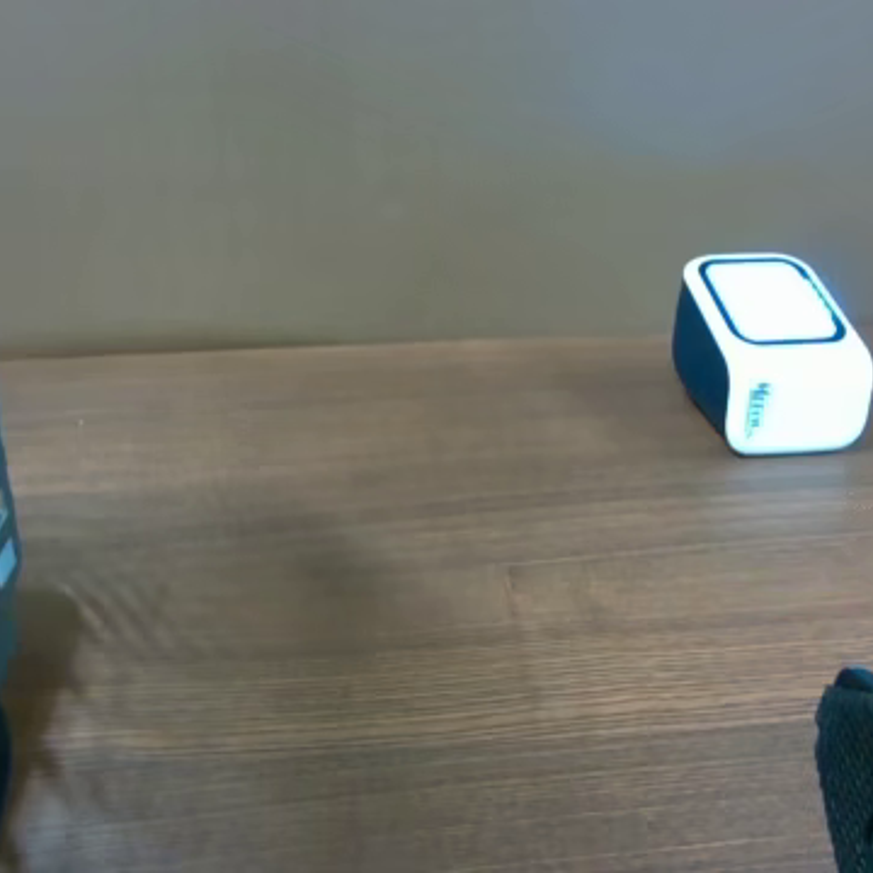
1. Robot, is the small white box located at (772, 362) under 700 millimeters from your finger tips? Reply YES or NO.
YES
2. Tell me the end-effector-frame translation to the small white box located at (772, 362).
201 millimeters right; 86 millimeters down; 351 millimeters forward
